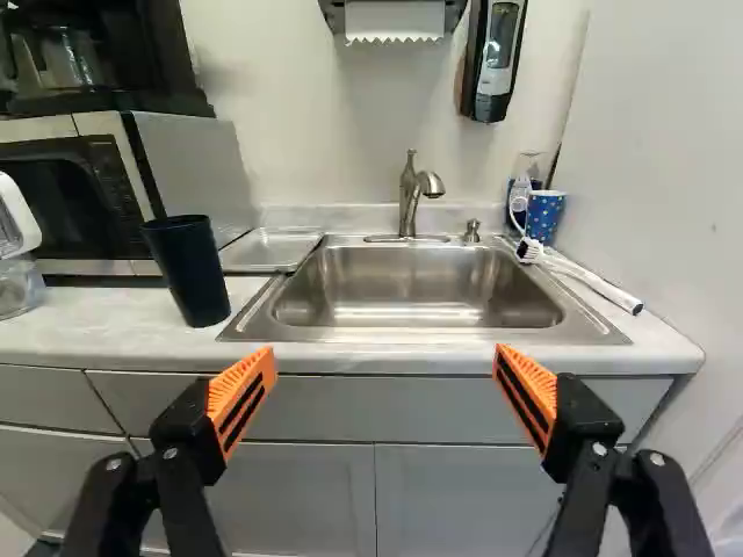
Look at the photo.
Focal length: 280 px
(1) In a camera frame with z pointing forward, is the z-offset from the black tumbler to the polka-dot cup negative or positive?
Solution: positive
(2) If the polka-dot cup and the faucet traded places in a tray, with the faucet moving to where the polka-dot cup is, which way in the image would the faucet move, right or left?
Solution: right
(3) Of the black tumbler or the faucet, which one would someone be wrong to call the one on the right in this photo?
Solution: the black tumbler
(4) Suppose the camera were aimed squarely at the black tumbler. Which way, right or left, should it pan to center the polka-dot cup?
Solution: right
